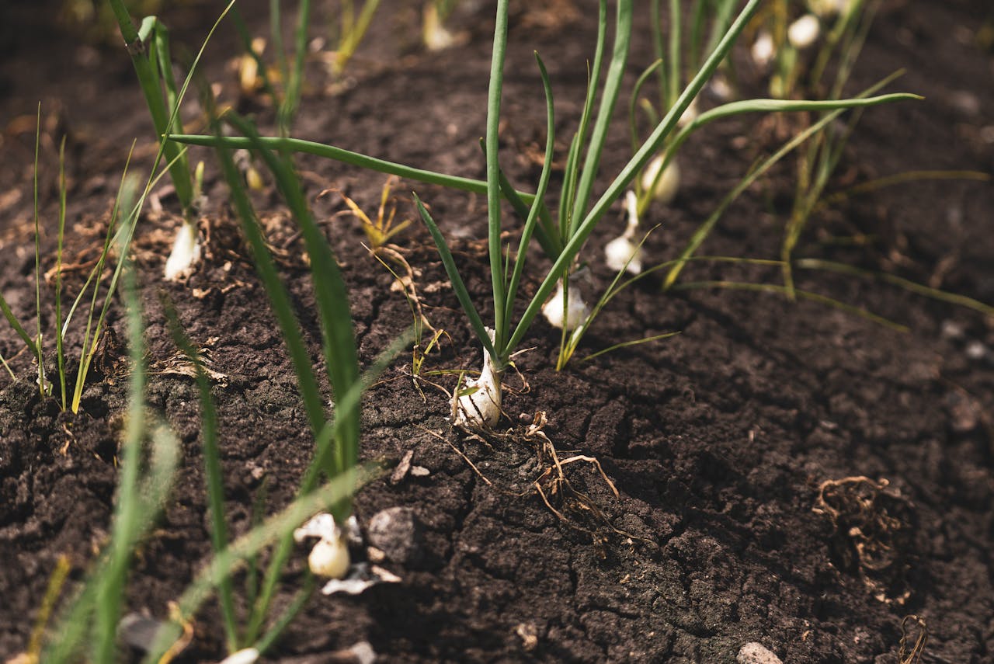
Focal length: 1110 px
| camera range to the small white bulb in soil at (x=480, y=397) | 39.6 centimeters |
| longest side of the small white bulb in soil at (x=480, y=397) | 3.5 centimeters |
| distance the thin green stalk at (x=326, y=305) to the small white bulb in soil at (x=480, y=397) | 10.3 centimeters |
